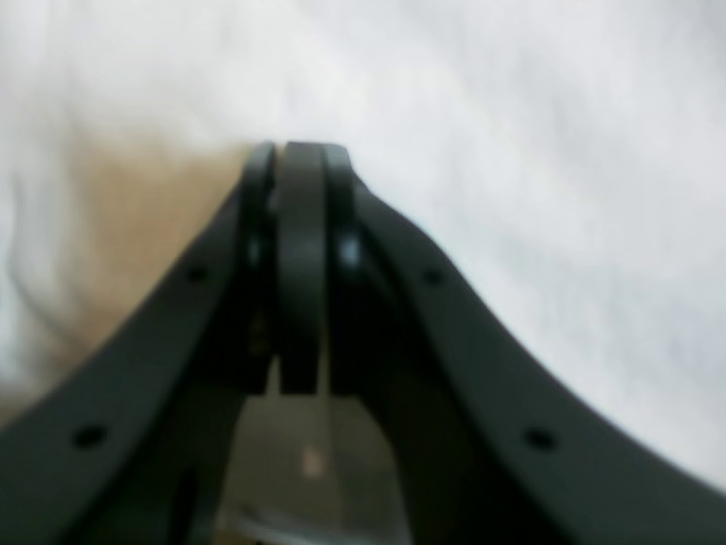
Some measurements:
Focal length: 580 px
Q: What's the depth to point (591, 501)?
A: 5.4 centimetres
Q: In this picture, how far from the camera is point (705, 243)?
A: 13.4 centimetres
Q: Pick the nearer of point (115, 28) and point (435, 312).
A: point (435, 312)
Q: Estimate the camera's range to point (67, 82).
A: 14.4 centimetres
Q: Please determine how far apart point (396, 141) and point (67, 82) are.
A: 8.8 centimetres
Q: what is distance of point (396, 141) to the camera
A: 13.9 centimetres
